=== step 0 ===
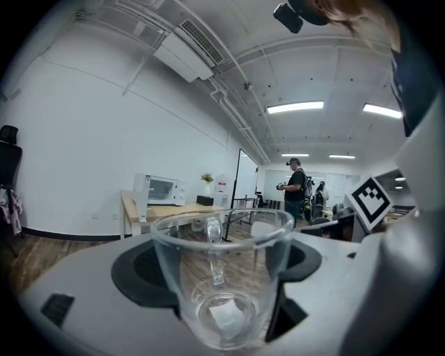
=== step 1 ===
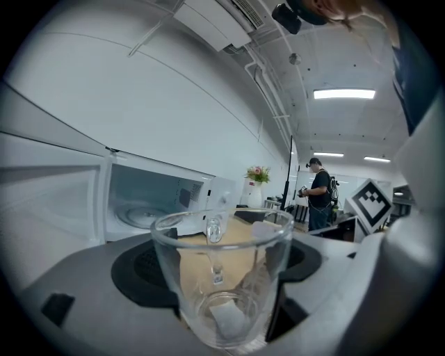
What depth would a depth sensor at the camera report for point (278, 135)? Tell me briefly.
11.1 feet, roughly.
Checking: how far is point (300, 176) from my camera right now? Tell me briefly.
Somewhere near 14.9 feet.
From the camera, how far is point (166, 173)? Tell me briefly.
Maybe 0.9 feet.
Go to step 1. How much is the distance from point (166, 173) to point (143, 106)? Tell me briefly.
3.3 feet or so.
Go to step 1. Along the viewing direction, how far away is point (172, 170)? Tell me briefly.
0.9 feet, roughly.
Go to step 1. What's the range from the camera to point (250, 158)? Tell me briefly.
It's 7.1 feet away.
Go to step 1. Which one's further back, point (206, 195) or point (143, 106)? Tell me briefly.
The more distant is point (143, 106).
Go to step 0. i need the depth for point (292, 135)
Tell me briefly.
Around 13.6 feet.
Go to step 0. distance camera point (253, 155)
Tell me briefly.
The depth is 16.4 feet.
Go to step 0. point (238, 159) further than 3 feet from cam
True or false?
True
